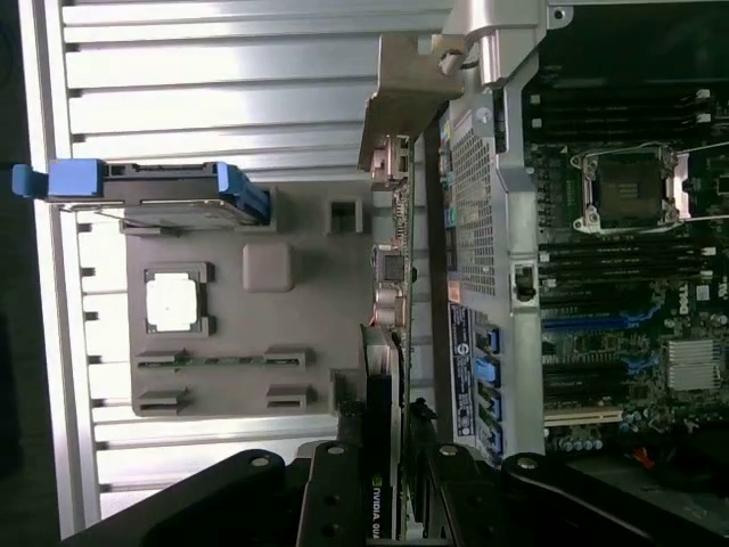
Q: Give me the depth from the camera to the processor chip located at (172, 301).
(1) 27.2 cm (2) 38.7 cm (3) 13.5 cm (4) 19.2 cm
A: (2) 38.7 cm
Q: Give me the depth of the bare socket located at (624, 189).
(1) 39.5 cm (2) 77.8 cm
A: (1) 39.5 cm
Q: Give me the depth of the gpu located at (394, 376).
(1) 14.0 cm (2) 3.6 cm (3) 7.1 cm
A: (1) 14.0 cm
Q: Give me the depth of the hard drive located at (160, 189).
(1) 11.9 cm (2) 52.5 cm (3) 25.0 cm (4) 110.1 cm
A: (3) 25.0 cm
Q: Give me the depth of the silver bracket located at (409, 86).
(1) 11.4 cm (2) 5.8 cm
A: (1) 11.4 cm
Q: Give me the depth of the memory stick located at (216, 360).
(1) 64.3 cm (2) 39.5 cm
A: (2) 39.5 cm
